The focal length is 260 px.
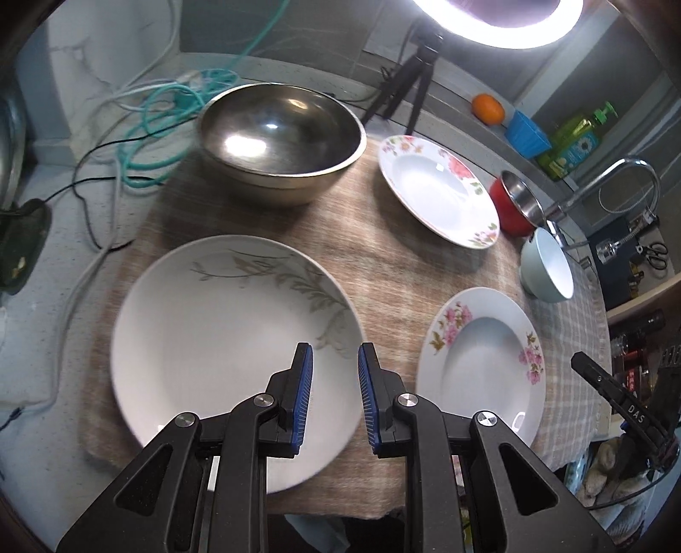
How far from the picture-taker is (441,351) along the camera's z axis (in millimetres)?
201

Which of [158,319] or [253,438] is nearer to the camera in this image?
[253,438]

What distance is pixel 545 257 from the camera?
302 mm

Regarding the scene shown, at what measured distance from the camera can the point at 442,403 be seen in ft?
0.659

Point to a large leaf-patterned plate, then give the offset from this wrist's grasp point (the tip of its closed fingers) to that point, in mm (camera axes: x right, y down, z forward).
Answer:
[213, 340], offset (-89, 8, 43)

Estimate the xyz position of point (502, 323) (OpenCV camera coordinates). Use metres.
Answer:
(0.179, 0.045, 0.240)

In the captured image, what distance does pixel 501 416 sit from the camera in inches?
8.38

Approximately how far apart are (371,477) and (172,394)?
0.543ft

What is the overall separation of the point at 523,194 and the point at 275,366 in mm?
447

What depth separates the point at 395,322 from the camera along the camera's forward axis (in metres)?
0.225

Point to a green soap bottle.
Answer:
(575,136)

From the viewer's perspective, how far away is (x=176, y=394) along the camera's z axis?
0.148m

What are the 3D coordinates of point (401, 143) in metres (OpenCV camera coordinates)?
(0.084, -0.177, 0.294)

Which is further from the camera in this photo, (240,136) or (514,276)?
(514,276)

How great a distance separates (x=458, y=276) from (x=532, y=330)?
0.121 meters

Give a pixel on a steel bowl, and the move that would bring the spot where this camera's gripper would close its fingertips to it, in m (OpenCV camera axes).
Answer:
(281, 141), offset (-0.052, -0.172, 0.093)

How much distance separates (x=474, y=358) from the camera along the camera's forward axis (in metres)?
0.229

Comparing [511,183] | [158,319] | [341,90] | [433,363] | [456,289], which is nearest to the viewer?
[158,319]

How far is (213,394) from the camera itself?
160mm

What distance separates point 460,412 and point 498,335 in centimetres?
9.5
